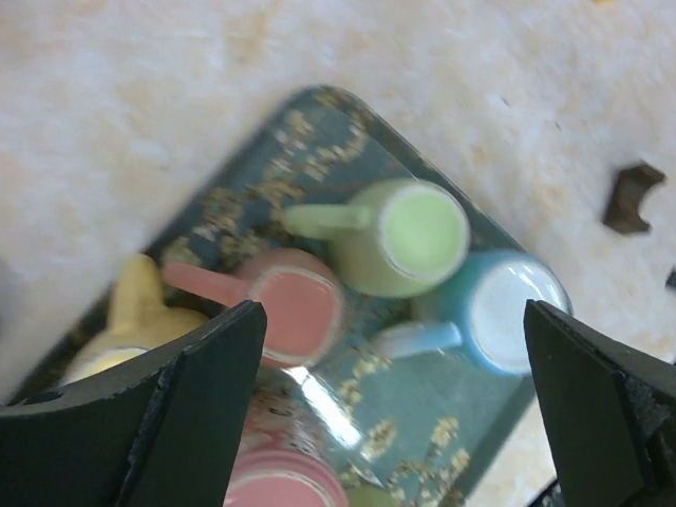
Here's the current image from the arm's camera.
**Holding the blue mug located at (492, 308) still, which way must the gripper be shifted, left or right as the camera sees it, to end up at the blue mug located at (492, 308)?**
Right

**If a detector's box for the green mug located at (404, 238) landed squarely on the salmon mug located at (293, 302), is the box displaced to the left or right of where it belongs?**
Left

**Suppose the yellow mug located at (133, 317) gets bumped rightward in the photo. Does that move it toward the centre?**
Yes

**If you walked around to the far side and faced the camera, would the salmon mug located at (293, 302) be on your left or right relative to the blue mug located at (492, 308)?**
Right

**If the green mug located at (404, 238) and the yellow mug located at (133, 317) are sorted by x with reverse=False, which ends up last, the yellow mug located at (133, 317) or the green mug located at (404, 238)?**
The green mug

